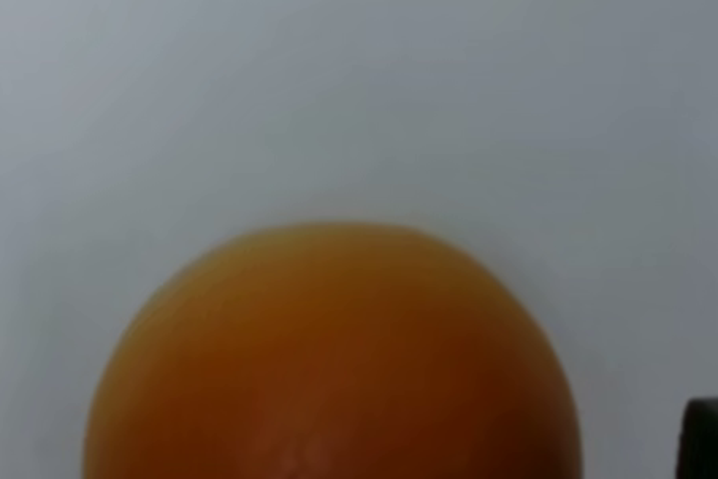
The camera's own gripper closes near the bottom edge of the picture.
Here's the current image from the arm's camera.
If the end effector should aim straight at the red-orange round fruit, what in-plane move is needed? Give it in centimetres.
left 0.1 and up 0.8
